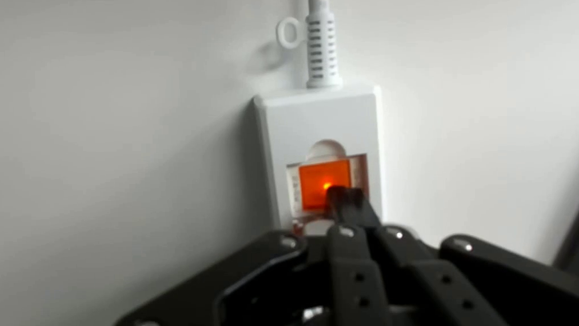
the orange switch seen at column 314, row 180 camera range ... 18cm.
measured depth of the surface at column 288, row 80 ... 20cm.
the surface at column 422, row 88 / the orange switch seen at column 314, row 180 distance ... 7cm.
the surface at column 90, row 290 → the surface at column 79, row 321 length ... 2cm.
the surface at column 263, row 269 depth from viewpoint ... 11cm.
depth reading for the surface at column 79, row 321 ... 22cm.
sensor-to-surface at column 207, row 136 distance ... 20cm.
